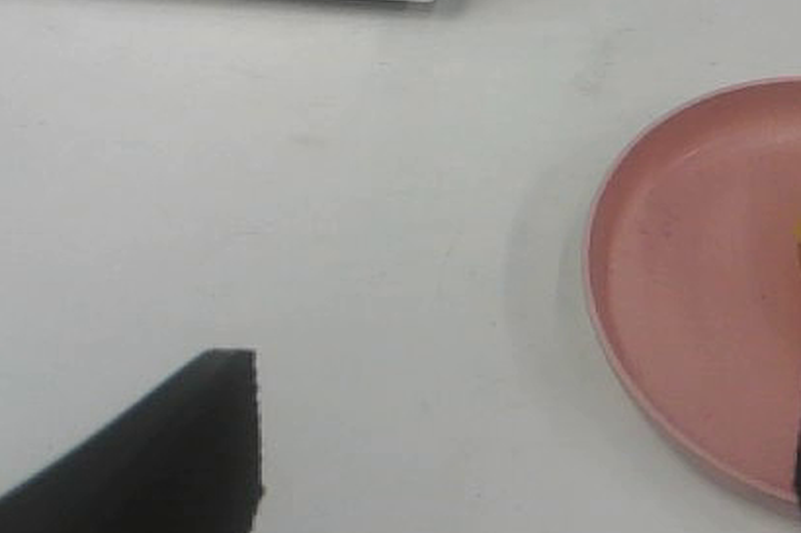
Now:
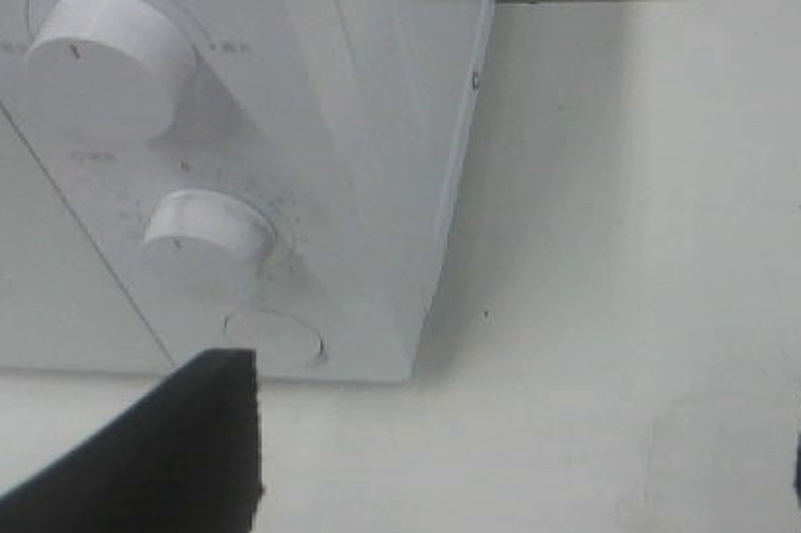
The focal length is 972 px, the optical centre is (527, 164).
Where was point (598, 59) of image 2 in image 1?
out of view
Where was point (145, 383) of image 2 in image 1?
[246, 9]
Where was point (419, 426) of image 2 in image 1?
[440, 39]
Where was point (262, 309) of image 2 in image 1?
out of view
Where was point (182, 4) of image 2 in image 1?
out of view
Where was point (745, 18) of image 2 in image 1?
out of view
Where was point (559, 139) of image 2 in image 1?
out of view
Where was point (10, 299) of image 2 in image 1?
out of view
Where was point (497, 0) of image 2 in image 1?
out of view
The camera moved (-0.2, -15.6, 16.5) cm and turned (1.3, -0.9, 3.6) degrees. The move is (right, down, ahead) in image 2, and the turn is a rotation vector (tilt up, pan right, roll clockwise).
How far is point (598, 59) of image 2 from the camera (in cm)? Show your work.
Same point in image 1: out of view, so can't triangulate
Estimated depth ≈ 51.3 cm
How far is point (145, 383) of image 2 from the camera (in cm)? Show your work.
Same point in image 1: (246, 9)
Lens distortion: small
With the camera's turn undone = (246, 9) rotated by (-1.3, 0.9, -3.6) degrees = (255, 49)
Shift in y = 49 - 383 = -334 px
Pixels from centre = 49 - 164 = -115 px
Depth = (focal length * move down - pixels from centre * move ahead) / shift = (972 * (-15.6) - (-115) * 16.5) / (-334) = (-15163.2 - (-1897.5)) / (-334) = -13265.7 / (-334) = 39.7 cm
